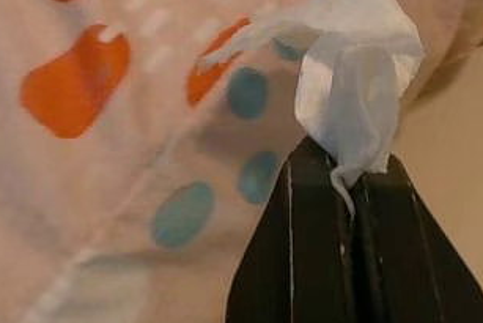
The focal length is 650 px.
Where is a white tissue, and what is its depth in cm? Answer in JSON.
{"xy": [364, 48], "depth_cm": 9.8}
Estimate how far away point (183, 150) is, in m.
0.15
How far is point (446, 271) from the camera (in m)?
0.07
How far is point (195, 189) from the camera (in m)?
0.15
